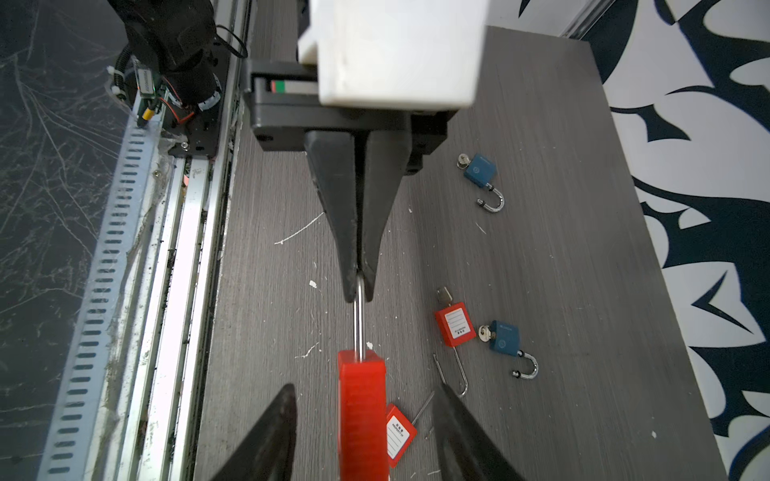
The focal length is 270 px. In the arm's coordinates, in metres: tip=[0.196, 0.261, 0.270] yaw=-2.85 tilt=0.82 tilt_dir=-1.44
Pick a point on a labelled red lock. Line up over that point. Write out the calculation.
Labelled red lock: at (362, 438)
Spot straight below the gripper: (355, 386)
Offset right in the image ≈ 0.004 m
Offset up in the image ≈ -0.019 m
Image right, in the arm's axes = (cos(yaw), sin(yaw)) = (cos(-2.85), sin(-2.85)) = (-0.958, -0.287)
Image up, in the arm's axes = (-sin(yaw), cos(yaw)) = (0.287, -0.958)
Move = offset right × image right + offset up × image up = 0.004 × (-0.958, -0.287) + (-0.019) × (0.287, -0.958) = (-0.009, 0.017) m
New position = tip + move = (0.196, 0.261) + (-0.009, 0.017) = (0.187, 0.278) m
Length of the move = √((-0.009)² + 0.017²) = 0.019 m
Lined up before moving (within 0.02 m)? 0.019 < 0.02, so yes
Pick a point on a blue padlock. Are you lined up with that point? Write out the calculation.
Blue padlock: at (501, 334)
Spot straight below the gripper: (355, 386)
Offset right in the image ≈ 0.233 m
Offset up in the image ≈ 0.027 m
Image right, in the arm's axes = (cos(yaw), sin(yaw)) = (cos(-2.85), sin(-2.85)) = (-0.958, -0.287)
Image up, in the arm's axes = (-sin(yaw), cos(yaw)) = (0.287, -0.958)
Move = offset right × image right + offset up × image up = 0.233 × (-0.958, -0.287) + 0.027 × (0.287, -0.958) = (-0.215, -0.093) m
New position = tip + move = (0.196, 0.261) + (-0.215, -0.093) = (-0.019, 0.168) m
Length of the move = √((-0.215)² + (-0.093)²) = 0.234 m
Lined up (within 0.02 m)? 0.234 ≥ 0.02, so no
